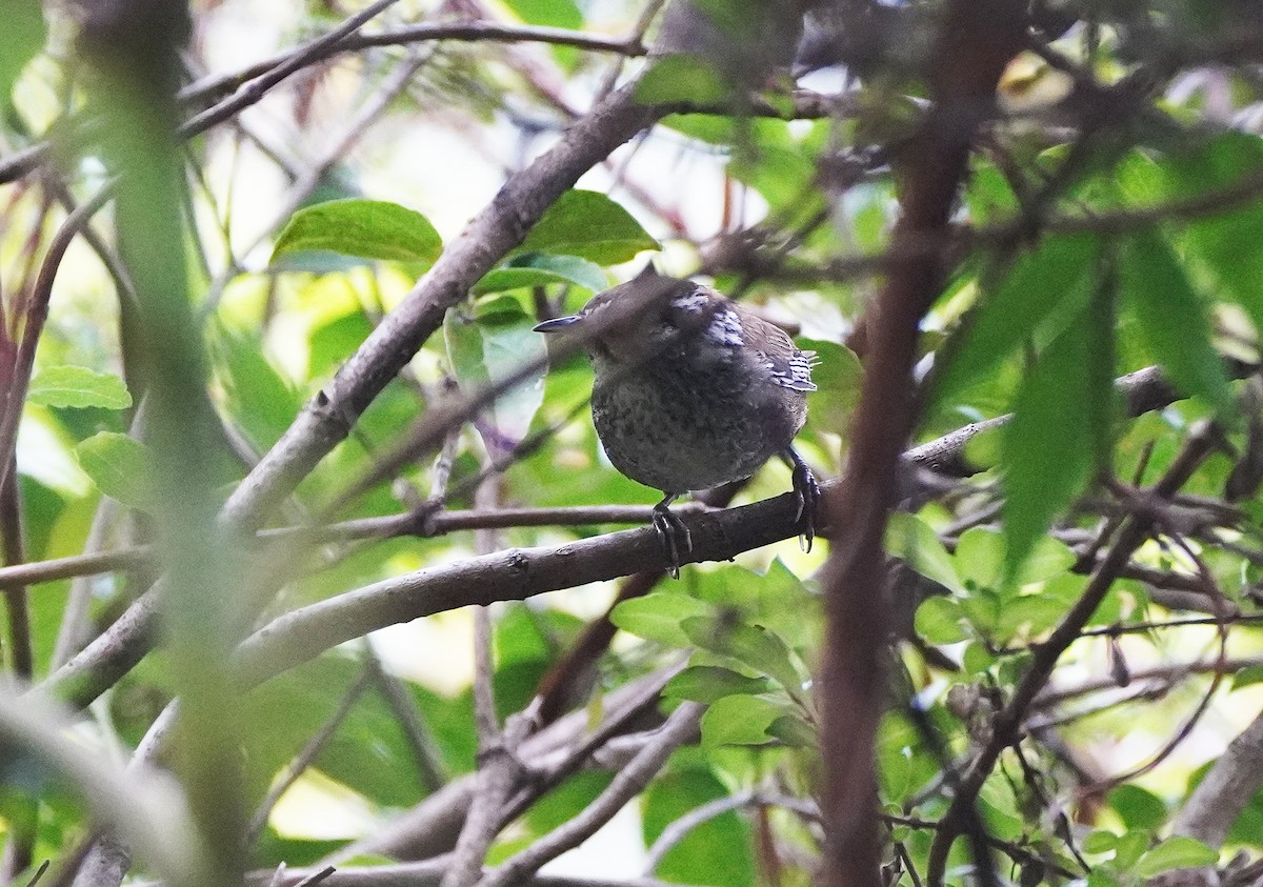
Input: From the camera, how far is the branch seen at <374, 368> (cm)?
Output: Roughly 48.1 centimeters.
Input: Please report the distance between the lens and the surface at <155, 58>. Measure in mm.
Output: Roughly 278 millimeters.
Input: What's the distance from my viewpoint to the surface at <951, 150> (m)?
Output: Roughly 0.292 meters.
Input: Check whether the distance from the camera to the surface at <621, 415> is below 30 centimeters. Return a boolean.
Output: False
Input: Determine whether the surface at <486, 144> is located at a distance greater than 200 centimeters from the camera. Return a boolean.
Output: False
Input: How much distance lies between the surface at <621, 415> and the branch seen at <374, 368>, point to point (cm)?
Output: Roughly 14.7 centimeters.
